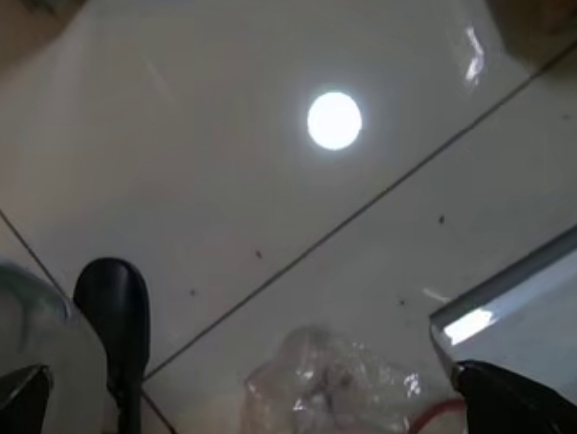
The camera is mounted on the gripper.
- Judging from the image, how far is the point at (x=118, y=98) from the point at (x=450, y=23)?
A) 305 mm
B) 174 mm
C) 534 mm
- A
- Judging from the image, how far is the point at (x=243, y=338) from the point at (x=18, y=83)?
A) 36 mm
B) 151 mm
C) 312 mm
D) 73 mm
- C
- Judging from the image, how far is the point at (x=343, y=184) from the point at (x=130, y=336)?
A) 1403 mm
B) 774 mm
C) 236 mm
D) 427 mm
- C
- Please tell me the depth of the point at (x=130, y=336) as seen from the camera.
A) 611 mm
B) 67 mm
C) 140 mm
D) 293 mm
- A
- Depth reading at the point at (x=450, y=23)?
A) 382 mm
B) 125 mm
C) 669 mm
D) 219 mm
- C
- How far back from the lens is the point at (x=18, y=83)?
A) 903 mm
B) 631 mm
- B
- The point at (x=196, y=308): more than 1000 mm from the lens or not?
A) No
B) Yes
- A
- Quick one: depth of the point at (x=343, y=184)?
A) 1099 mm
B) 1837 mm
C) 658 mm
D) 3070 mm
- C
